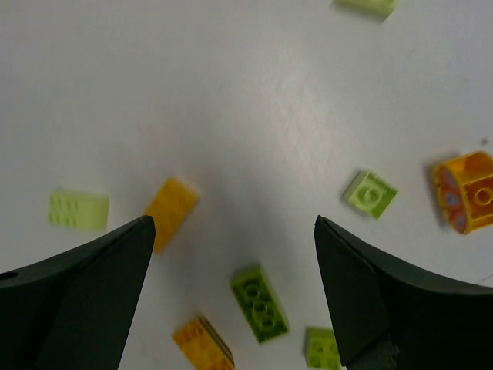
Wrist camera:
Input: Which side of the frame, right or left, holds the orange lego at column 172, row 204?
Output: Left
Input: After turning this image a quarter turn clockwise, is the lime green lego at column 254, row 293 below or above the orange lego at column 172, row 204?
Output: Below
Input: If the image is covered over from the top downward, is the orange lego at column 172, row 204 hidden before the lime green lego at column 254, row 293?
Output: Yes
